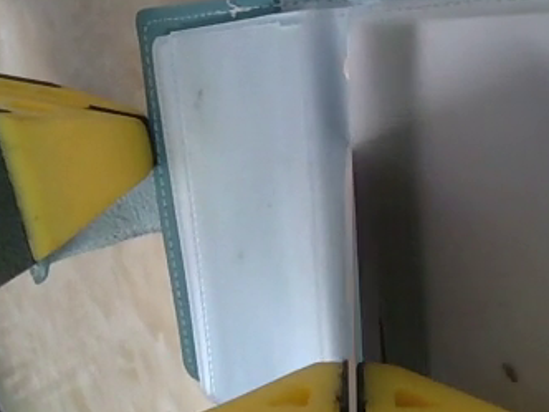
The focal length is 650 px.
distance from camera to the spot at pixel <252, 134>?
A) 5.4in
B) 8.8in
A)
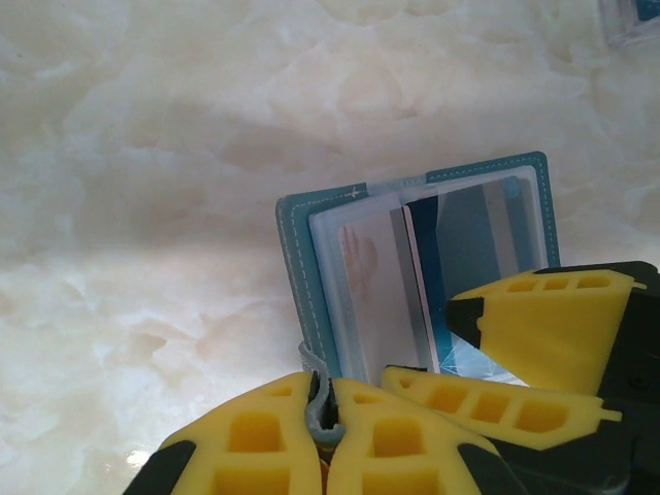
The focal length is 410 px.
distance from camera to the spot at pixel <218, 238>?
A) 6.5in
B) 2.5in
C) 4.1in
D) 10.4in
A)
